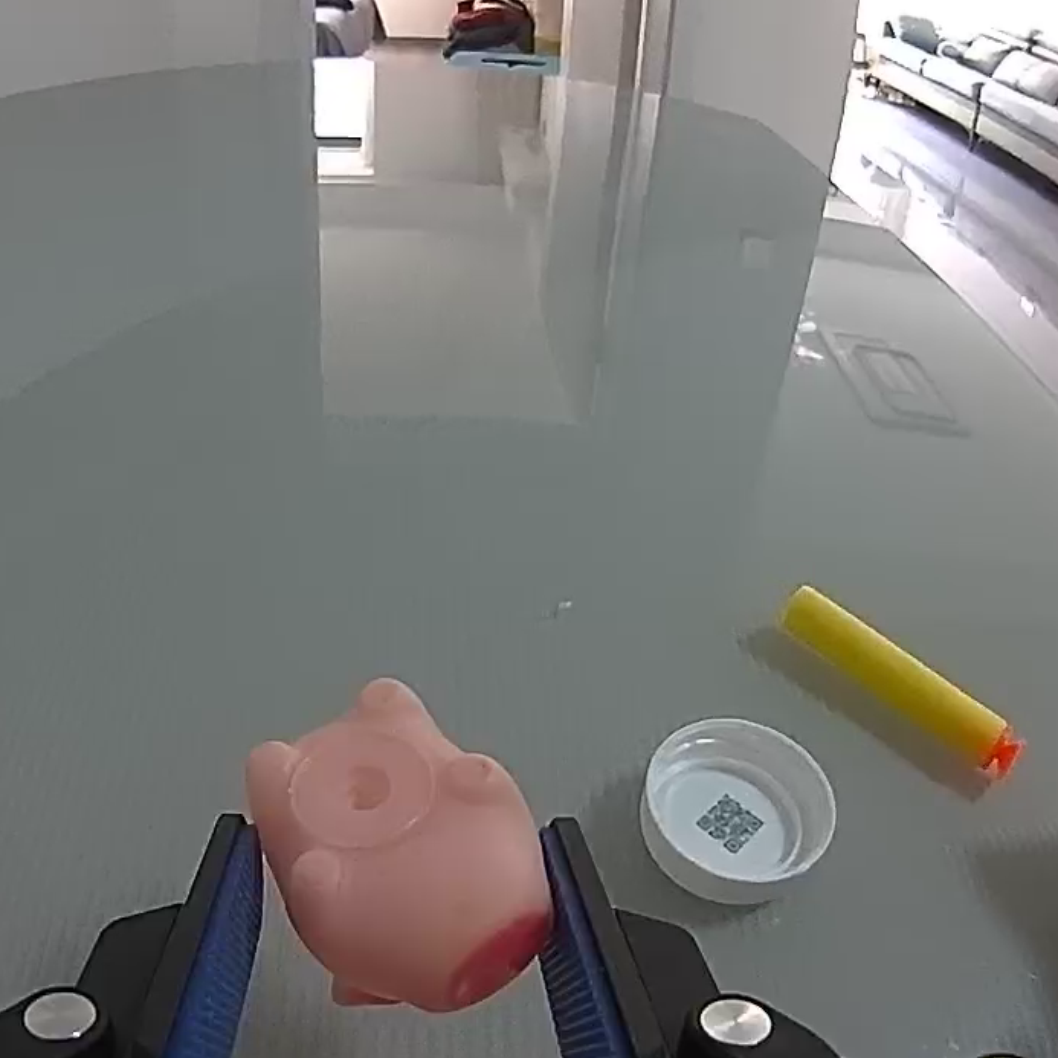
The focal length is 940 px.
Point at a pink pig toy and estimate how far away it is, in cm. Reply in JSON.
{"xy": [390, 881], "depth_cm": 10.2}
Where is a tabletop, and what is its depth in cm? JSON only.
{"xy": [92, 503], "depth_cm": 26.6}
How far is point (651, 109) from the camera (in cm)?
69.4
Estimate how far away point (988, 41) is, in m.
4.366
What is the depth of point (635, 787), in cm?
19.4
